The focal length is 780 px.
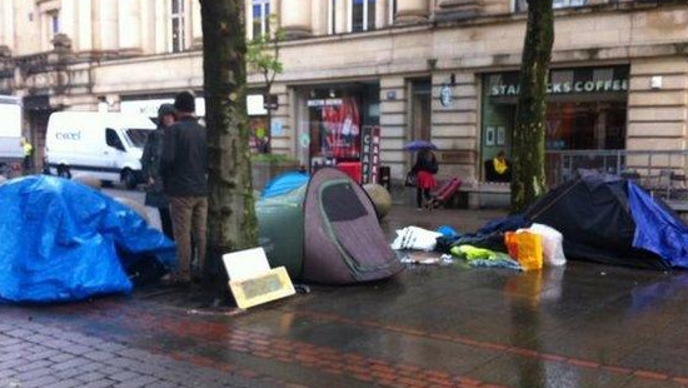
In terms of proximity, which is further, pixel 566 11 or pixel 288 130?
pixel 288 130

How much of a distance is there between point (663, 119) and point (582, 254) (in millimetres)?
9851

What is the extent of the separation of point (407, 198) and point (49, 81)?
73.3ft

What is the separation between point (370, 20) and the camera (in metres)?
25.9

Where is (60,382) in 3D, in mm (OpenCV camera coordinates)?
(-1882, 1251, 5186)

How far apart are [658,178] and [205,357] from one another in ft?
40.0

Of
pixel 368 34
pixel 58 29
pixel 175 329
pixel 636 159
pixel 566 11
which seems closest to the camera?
pixel 175 329

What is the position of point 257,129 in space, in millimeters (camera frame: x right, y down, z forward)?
(-3243, -2403, 29244)

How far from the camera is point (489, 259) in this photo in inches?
387

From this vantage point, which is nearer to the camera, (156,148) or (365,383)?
(365,383)

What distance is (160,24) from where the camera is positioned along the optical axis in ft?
110

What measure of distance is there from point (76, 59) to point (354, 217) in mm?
31013

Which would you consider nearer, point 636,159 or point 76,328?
point 76,328

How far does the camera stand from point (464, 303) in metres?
7.56

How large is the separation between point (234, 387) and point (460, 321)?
249 cm

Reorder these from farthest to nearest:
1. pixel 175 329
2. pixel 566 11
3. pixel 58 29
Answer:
pixel 58 29
pixel 566 11
pixel 175 329

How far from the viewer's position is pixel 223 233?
24.9 ft

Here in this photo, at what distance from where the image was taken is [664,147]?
1849cm

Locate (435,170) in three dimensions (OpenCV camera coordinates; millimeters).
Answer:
(2428, -611, 20678)

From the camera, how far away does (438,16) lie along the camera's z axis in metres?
22.6

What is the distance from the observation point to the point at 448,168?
73.2ft

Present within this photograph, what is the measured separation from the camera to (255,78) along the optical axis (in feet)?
93.9

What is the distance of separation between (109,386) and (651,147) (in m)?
16.4
